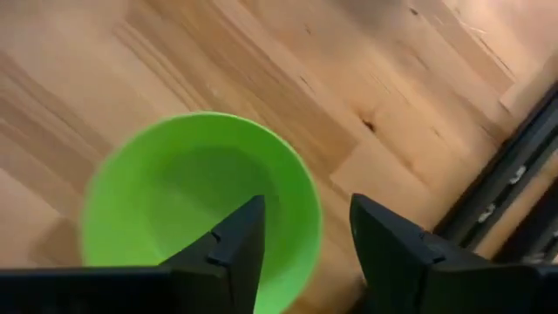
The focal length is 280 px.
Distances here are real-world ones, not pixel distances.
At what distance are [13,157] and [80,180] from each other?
0.128 ft

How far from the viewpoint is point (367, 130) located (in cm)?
20.5

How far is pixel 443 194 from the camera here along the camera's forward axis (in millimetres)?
218

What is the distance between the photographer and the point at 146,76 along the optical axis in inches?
7.07

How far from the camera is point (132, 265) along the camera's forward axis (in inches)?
6.46

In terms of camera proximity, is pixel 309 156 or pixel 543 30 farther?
pixel 543 30

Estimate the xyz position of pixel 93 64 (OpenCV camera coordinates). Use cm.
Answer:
(-11.8, -5.9, 17.4)

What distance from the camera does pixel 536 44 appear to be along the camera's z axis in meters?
0.223

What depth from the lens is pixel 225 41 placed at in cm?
18.6

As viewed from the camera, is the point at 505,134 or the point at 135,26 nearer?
the point at 135,26

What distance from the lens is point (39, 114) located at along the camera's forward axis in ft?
0.560

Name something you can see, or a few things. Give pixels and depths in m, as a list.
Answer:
- lime green bowl [197, 204]: 0.187 m

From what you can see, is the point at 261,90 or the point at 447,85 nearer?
the point at 261,90

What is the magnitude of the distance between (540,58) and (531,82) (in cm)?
2.0

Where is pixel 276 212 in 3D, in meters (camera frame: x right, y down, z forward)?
(-0.005, 0.035, 0.187)

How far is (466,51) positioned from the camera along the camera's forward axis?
21.4 cm

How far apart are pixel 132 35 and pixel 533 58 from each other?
298 mm

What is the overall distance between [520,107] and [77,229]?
1.099 feet
